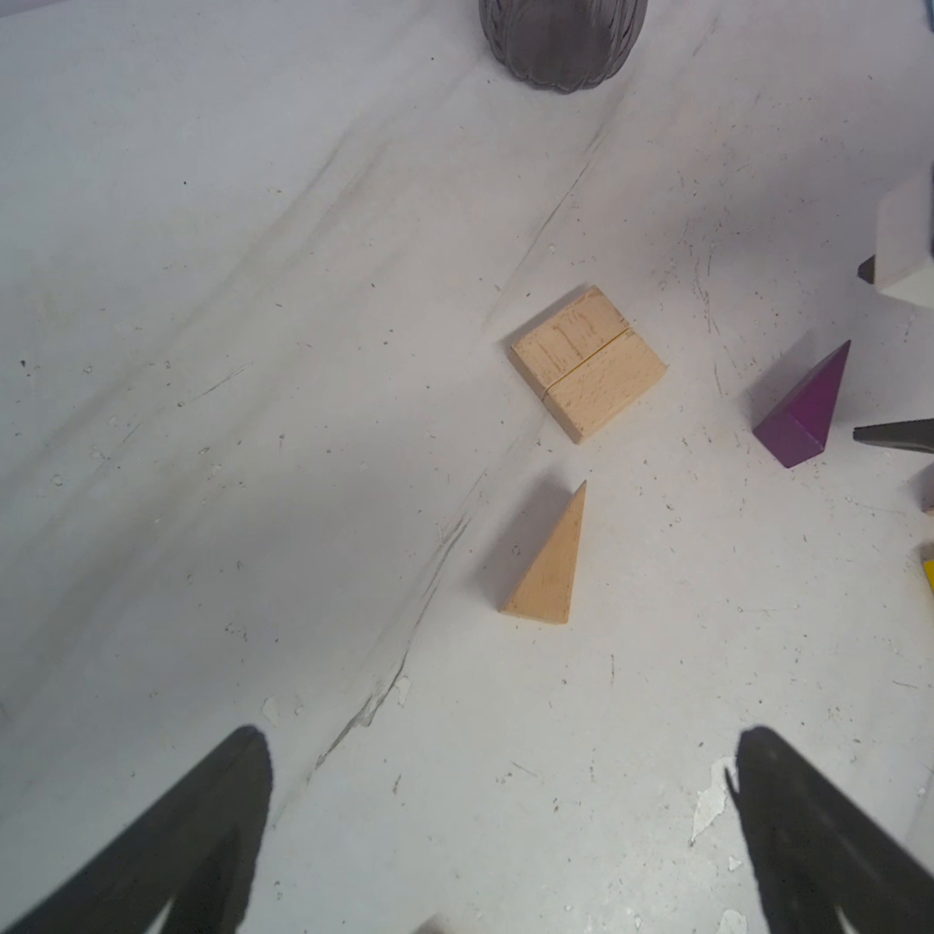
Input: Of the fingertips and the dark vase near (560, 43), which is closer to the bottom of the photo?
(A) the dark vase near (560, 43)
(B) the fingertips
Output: (B)
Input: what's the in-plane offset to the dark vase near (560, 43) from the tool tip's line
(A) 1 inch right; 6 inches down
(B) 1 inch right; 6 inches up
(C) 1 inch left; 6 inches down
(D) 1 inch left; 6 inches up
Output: (B)
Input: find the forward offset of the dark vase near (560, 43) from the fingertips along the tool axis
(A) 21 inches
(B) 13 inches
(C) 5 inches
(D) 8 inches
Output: (B)
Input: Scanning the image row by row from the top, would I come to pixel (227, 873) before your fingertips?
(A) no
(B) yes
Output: (A)
